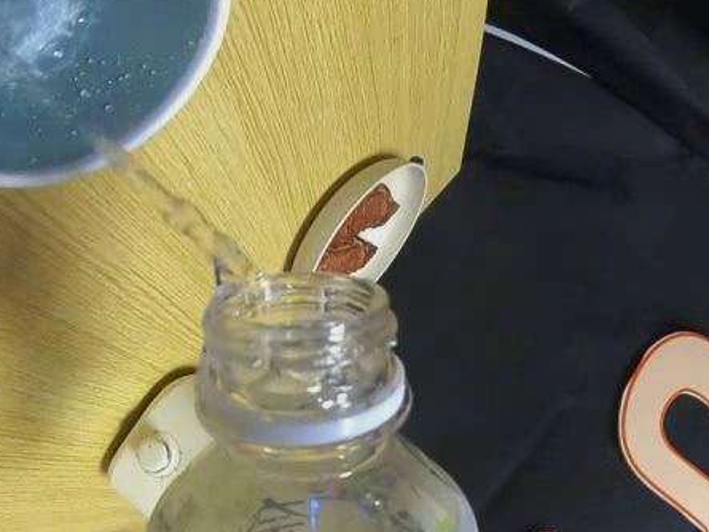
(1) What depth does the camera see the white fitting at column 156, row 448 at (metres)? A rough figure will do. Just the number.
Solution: 0.34
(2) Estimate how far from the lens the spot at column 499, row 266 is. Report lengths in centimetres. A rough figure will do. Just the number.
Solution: 75
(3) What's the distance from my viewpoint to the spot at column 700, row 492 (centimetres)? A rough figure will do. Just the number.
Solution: 56
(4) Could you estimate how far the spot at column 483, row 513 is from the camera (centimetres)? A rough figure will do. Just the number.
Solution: 56
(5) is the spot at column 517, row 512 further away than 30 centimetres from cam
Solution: yes
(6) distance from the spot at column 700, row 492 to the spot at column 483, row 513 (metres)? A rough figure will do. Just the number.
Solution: 0.34
